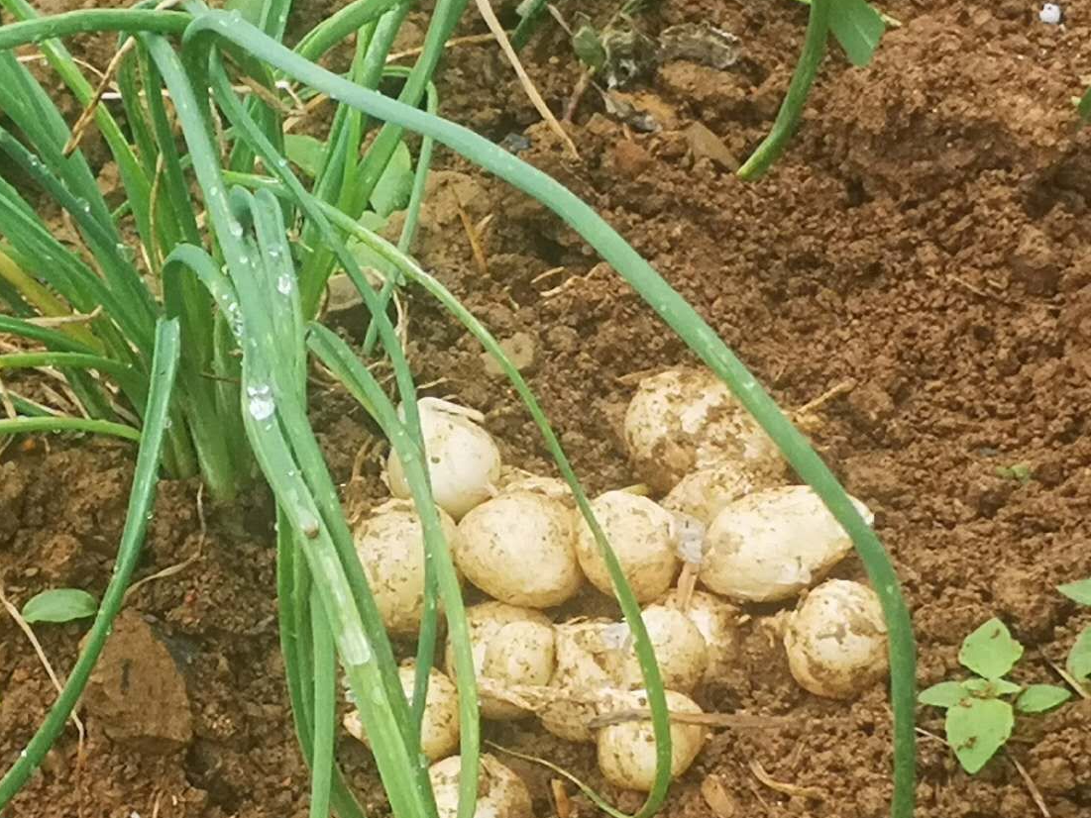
> check: width of the green seedling sprout located at (989, 695) < 5 centimeters?
Yep
> How far into the scene is the green seedling sprout located at (989, 695), counting from the camera? [cm] Answer in a sentence.
It's roughly 52.5 centimeters from the lens.
